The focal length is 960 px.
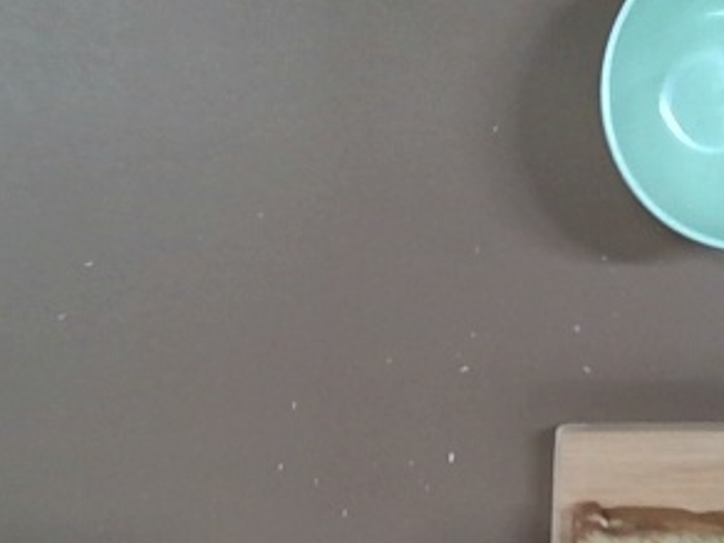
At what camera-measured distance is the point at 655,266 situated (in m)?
0.411

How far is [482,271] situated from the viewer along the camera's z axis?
0.417 m

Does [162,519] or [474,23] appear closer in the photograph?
[474,23]

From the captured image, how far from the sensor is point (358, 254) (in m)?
0.420

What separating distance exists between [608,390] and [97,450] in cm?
23.0

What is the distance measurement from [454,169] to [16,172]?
0.607ft

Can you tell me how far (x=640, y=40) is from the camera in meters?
0.374

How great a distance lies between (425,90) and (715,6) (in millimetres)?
119

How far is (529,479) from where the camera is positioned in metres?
0.424

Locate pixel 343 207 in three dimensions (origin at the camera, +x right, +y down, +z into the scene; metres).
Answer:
(-0.007, -0.026, 0.418)

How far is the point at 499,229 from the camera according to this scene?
1.360 ft

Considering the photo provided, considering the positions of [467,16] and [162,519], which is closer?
[467,16]

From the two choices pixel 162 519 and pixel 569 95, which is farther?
pixel 162 519

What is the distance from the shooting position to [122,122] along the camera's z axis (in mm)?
422

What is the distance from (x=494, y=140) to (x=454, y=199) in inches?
1.17

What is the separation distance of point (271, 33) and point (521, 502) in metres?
0.229

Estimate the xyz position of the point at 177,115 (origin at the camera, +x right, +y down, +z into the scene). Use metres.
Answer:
(-0.076, -0.063, 0.420)

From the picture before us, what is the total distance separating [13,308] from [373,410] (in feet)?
0.532

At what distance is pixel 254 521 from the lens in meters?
0.434

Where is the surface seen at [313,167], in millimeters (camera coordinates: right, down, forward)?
(-19, -43, 418)

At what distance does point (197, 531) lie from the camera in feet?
1.430
